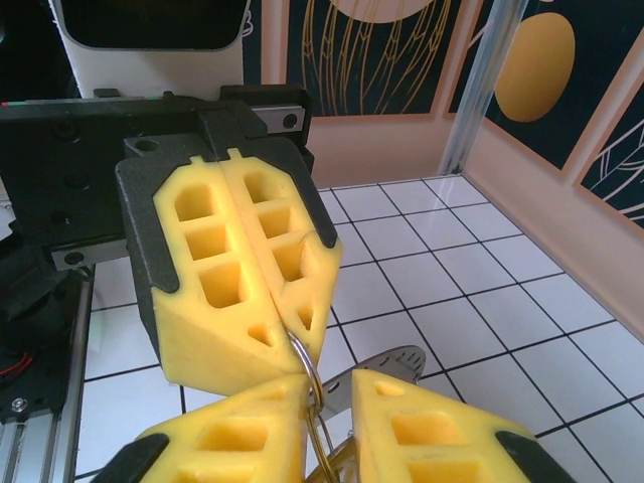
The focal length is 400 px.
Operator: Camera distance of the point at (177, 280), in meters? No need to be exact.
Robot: The point at (177, 280) lies at roughly 0.09 m from the camera.
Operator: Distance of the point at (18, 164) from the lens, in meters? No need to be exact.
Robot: The point at (18, 164) sits 0.10 m from the camera.
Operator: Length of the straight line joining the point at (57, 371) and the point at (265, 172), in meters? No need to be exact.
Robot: The point at (265, 172) lies at a distance from the point at (57, 371) of about 0.44 m.
